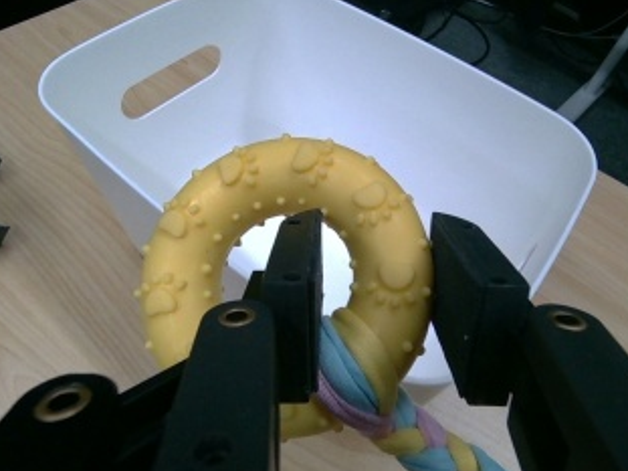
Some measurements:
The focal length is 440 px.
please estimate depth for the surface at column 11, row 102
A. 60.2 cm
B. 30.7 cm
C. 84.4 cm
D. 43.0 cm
D.
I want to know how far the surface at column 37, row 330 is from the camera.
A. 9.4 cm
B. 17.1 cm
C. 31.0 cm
C.
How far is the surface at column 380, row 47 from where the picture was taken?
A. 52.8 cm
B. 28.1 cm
B.
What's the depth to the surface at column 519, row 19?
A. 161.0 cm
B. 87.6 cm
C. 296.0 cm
A.
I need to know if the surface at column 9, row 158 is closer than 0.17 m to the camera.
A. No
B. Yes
A.
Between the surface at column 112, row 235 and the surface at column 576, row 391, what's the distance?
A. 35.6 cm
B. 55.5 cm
A.
